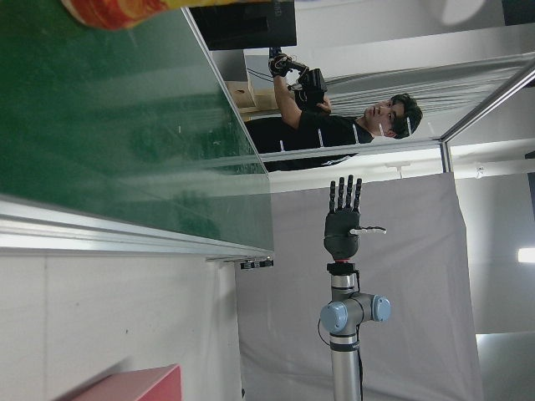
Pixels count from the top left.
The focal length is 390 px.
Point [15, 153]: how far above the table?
0.0cm
